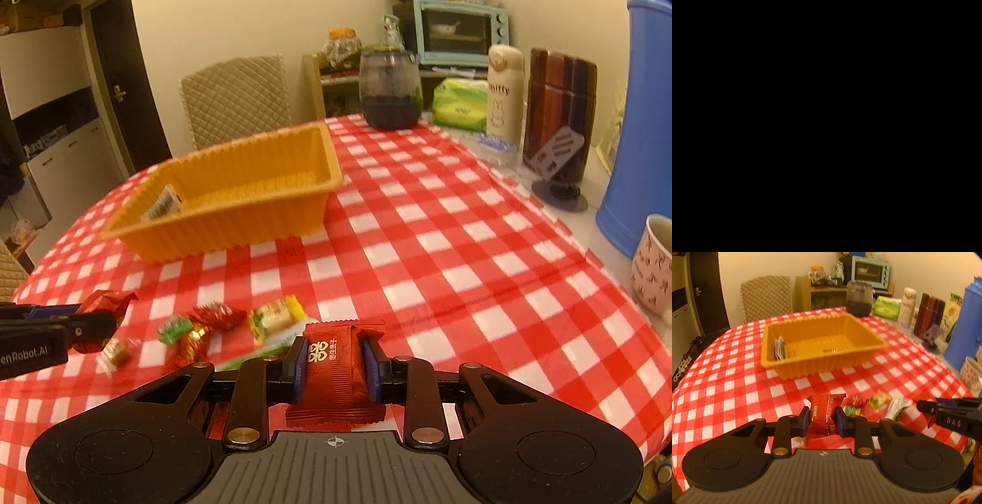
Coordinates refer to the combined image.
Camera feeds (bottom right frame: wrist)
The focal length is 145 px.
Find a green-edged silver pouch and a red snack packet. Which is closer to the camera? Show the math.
Green-edged silver pouch: pixel (897, 407), depth: about 22.9 cm
Red snack packet: pixel (825, 413), depth: about 13.9 cm
Comparison: 13.9 < 22.9
Answer: red snack packet
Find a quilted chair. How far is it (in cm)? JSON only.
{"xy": [767, 298], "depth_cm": 100.4}
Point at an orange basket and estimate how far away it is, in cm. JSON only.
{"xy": [819, 366], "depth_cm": 30.2}
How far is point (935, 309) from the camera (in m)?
0.397
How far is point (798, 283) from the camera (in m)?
1.128
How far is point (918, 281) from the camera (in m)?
0.845
